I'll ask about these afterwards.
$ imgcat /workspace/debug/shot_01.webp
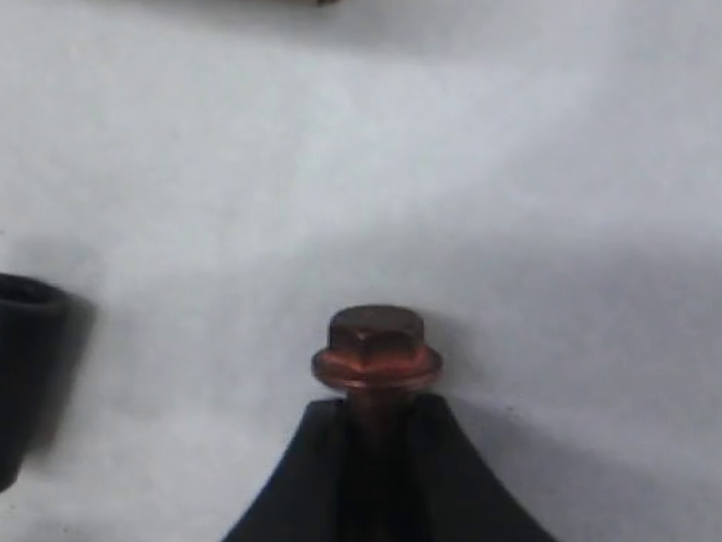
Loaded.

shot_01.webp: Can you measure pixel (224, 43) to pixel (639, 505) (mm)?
101 millimetres
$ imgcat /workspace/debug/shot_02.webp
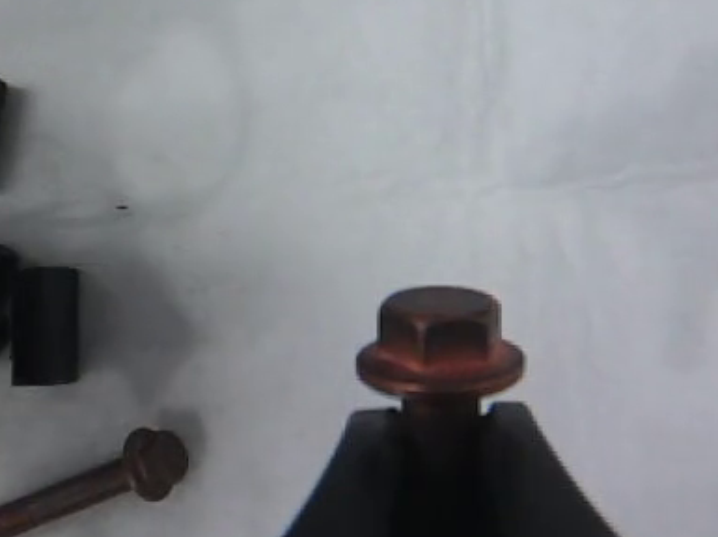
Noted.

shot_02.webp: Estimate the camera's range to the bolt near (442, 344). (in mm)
101 millimetres
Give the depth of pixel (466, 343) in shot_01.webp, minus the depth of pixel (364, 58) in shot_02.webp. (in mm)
-148 millimetres
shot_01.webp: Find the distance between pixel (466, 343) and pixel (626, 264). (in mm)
29 millimetres
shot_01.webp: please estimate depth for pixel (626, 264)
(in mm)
112 millimetres
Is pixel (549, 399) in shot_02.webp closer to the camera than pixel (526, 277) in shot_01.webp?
no
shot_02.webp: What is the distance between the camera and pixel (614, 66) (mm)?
245 millimetres
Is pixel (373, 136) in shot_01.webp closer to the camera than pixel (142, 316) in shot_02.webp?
yes
